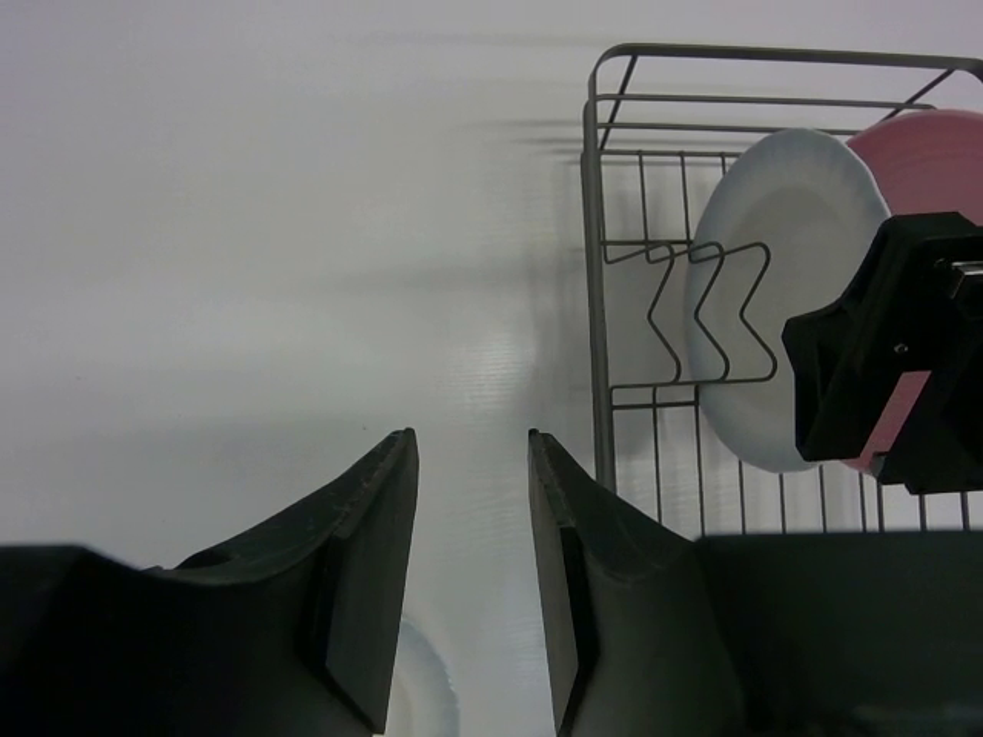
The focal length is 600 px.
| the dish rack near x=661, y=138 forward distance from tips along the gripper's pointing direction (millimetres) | 315 |
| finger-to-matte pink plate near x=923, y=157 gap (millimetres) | 315 |
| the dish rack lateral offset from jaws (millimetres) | right: 125 |
